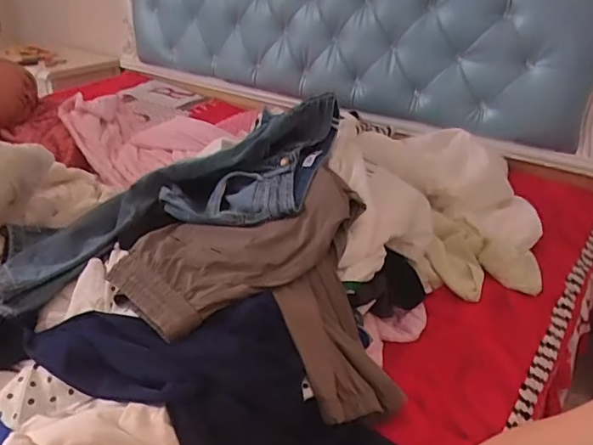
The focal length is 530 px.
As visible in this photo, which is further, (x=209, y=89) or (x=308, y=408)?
(x=209, y=89)

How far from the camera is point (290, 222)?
0.82 m

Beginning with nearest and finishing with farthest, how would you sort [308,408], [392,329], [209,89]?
[308,408] → [392,329] → [209,89]

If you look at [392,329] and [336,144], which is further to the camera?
[336,144]

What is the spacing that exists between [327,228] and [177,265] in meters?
0.23

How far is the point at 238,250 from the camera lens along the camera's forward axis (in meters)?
0.77

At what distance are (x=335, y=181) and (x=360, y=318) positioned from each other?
22.8 centimetres

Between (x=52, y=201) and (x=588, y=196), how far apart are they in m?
1.25

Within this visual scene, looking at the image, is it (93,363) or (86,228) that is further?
(86,228)

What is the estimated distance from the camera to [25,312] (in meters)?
0.79

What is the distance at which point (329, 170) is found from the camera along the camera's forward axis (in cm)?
90.9

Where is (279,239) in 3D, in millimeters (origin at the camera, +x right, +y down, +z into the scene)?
(-25, 26, 790)

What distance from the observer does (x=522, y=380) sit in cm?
83.2

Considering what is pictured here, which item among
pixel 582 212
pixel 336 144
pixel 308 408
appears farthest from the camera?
pixel 582 212

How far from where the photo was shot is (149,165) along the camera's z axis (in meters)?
1.27

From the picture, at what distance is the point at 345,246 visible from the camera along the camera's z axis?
2.619ft

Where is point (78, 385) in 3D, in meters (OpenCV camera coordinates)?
(-0.259, 0.193, 0.628)

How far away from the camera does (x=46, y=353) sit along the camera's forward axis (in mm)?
678

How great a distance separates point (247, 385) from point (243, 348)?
0.04 meters

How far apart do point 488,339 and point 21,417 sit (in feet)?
2.31

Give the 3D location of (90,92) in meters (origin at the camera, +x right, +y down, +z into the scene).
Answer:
(-0.826, -0.523, 2.124)

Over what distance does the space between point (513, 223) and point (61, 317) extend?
0.86 metres

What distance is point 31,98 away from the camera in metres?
1.52
